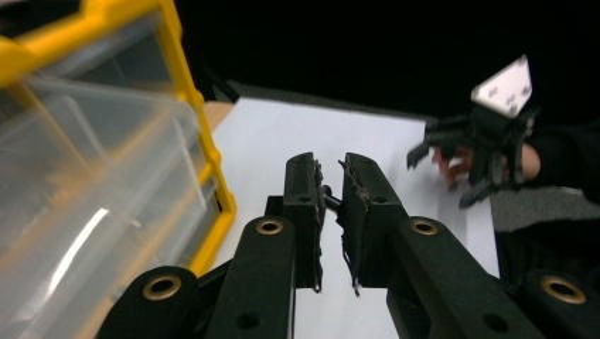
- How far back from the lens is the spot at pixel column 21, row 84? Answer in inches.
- 6.6 in.
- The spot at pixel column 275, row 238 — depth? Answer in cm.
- 6.8 cm.
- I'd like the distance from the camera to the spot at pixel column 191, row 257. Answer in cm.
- 37.6 cm.
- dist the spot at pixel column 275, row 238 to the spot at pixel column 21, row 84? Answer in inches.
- 7.5 in.
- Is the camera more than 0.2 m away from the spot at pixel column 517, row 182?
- Yes.
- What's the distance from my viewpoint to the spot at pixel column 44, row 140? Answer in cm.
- 15.6 cm.
